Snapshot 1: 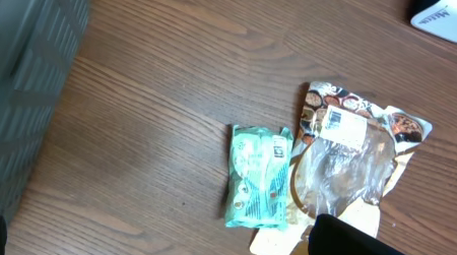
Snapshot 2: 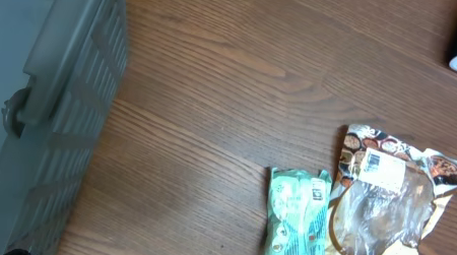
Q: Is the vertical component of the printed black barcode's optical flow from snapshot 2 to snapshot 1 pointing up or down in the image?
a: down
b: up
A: b: up
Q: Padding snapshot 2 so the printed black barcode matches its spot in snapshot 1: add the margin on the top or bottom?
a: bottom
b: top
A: a: bottom
